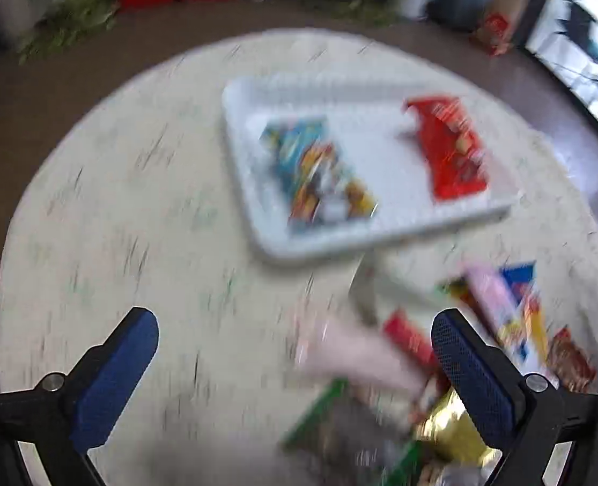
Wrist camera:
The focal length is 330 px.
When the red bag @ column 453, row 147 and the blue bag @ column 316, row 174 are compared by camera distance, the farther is the red bag.
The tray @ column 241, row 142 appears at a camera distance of twenty-six centimetres.
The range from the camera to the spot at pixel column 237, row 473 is seventeen centimetres.
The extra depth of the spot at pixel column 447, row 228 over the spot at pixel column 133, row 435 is eleven centimetres.
